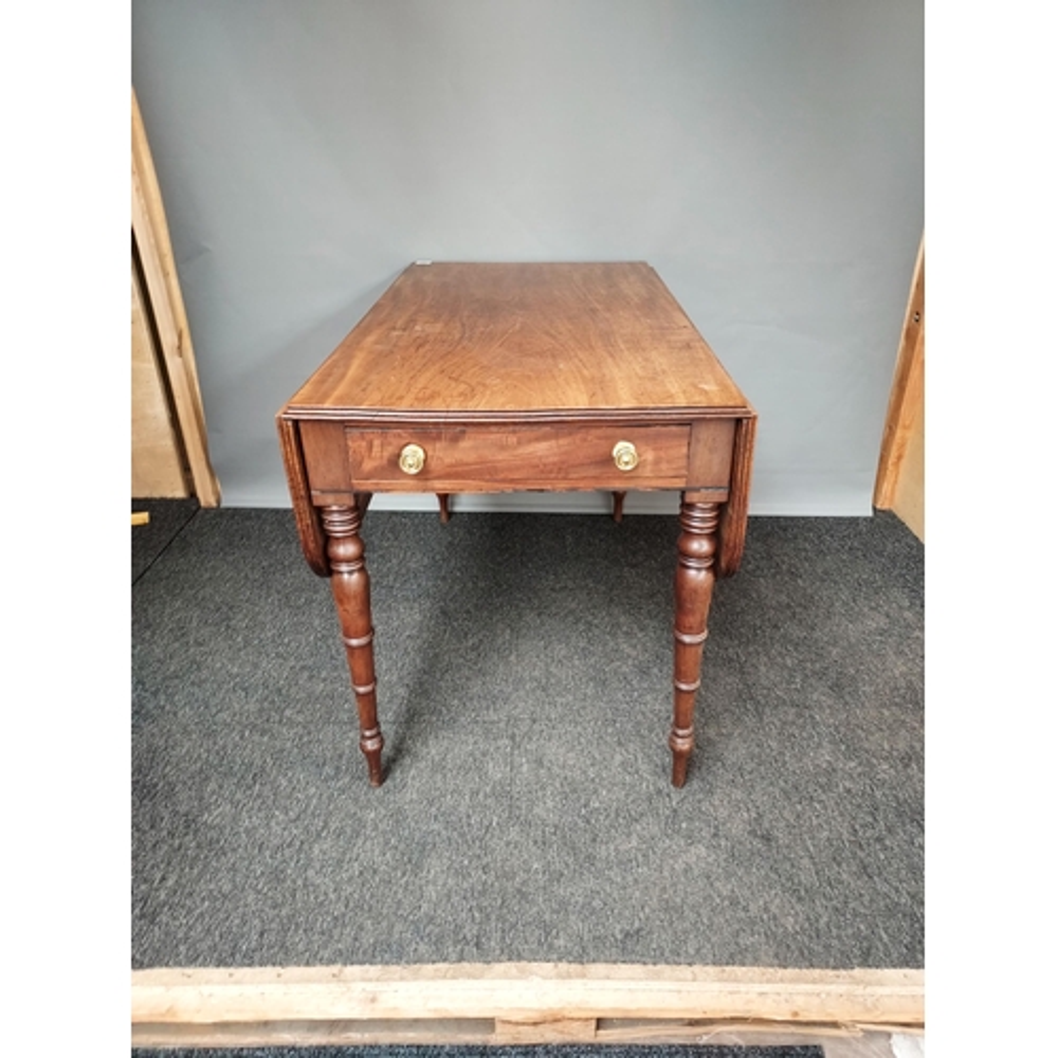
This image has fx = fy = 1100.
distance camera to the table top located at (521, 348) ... 1537 mm
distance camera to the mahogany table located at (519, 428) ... 1345 mm
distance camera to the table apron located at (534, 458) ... 1363 mm
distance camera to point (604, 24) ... 1909 mm
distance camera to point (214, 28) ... 1946 mm
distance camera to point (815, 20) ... 1899 mm
